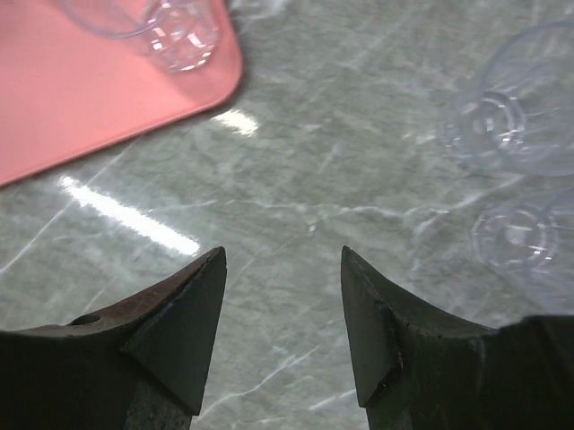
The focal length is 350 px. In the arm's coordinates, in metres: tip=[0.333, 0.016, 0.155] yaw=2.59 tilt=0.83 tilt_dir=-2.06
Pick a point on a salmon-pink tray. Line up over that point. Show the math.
Salmon-pink tray: at (78, 93)
Spot straight below the gripper: (300, 227)
Error right in the picture ≈ -0.188 m
Error up in the picture ≈ 0.113 m
Picture right, in the arm's axes = (cos(yaw), sin(yaw)) = (cos(2.59), sin(2.59)) = (-0.852, 0.524)
Picture up, in the arm's axes = (-sin(yaw), cos(yaw)) = (-0.524, -0.852)
Move = error right × picture right + error up × picture up = -0.188 × (-0.852, 0.524) + 0.113 × (-0.524, -0.852) = (0.101, -0.195) m
New position = tip + move = (0.333, 0.016) + (0.101, -0.195) = (0.434, -0.179) m
Length of the move = √(0.101² + (-0.195)²) = 0.220 m
Lined up before moving (within 0.02 m)? 0.220 ≥ 0.02, so no
